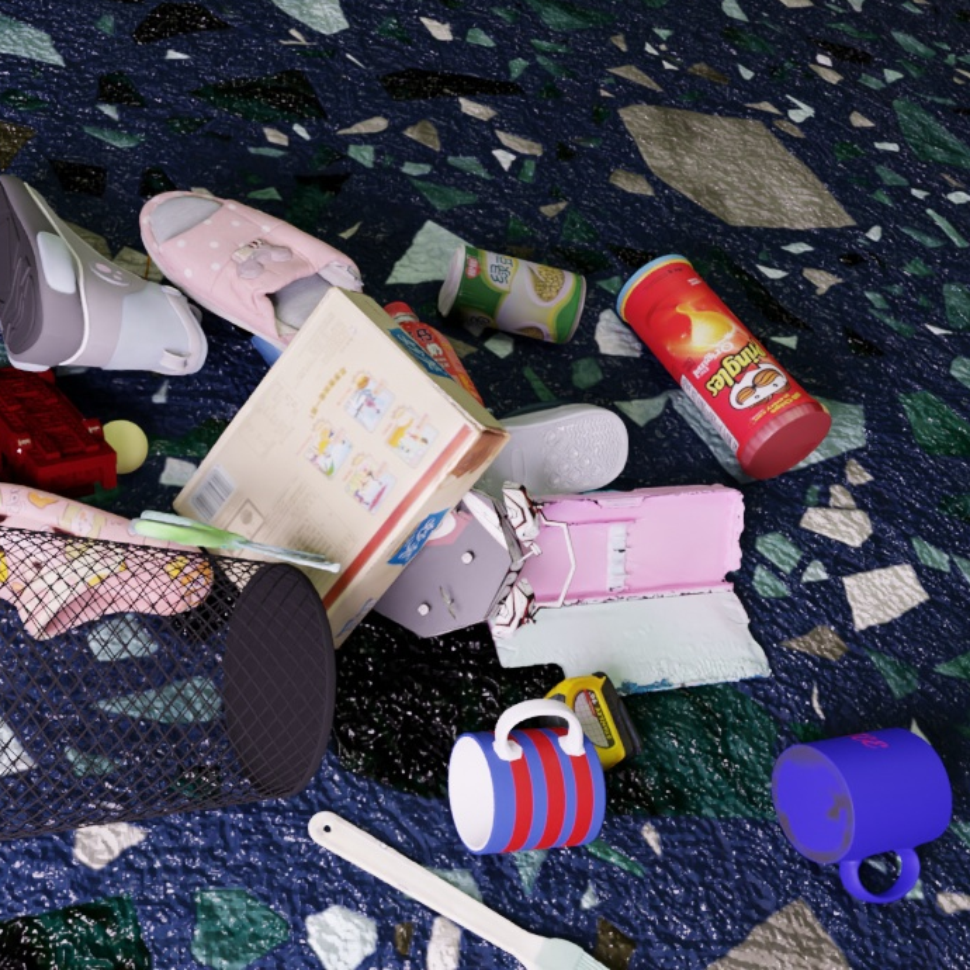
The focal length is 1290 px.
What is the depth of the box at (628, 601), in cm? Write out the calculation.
Edge pixels: (489, 618), (748, 618)
Actual size across the line of sight ~ 19.7 cm
Size in pixels = 748 - 489 = 259 px
Distance = focal length * actual size / size in pixels = 1290 * 19.7 / 259 = 98.1 cm
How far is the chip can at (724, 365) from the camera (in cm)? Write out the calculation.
Edge pixels: (632, 275), (803, 460)
Actual size across the line of sight ~ 22.9 cm
Size in pixels = sqrt((803 - 632)**2 + (460 - 275)**2) = 252 px
Distance = focal length * actual size / size in pixels = 1290 * 22.9 / 252 = 117.2 cm
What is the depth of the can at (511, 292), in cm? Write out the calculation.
Edge pixels: (442, 283), (580, 319)
Actual size across the line of sight ~ 13.1 cm
Size in pixels = sqrt((580 - 442)**2 + (319 - 283)**2) = 143 px
Distance = focal length * actual size / size in pixels = 1290 * 13.1 / 143 = 118.2 cm
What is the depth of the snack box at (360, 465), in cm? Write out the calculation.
Edge pixels: (370, 298), (187, 518)
Actual size across the line of sight ~ 19.6 cm
Size in pixels = sqrt((370 - 187)**2 + (518 - 298)**2) = 286 px
Distance = focal length * actual size / size in pixels = 1290 * 19.6 / 286 = 88.4 cm
